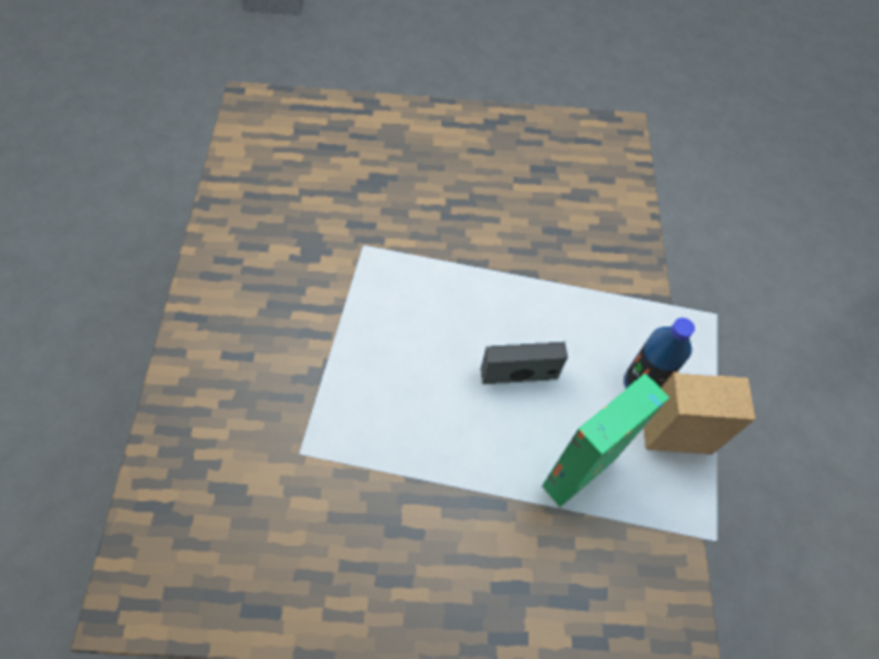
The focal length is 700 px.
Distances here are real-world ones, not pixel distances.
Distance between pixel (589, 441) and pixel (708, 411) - 22.7 centimeters
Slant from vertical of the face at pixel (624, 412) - 90 deg
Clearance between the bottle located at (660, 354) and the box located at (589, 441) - 9.9 centimeters
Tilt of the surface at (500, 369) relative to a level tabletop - 89 deg
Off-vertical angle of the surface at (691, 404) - 90 deg
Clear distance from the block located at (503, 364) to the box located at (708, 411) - 13.9 centimeters
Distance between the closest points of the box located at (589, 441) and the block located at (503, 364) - 11.2 centimeters
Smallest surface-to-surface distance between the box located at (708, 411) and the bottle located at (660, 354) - 2.0 centimeters
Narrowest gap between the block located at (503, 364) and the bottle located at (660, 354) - 10.5 centimeters
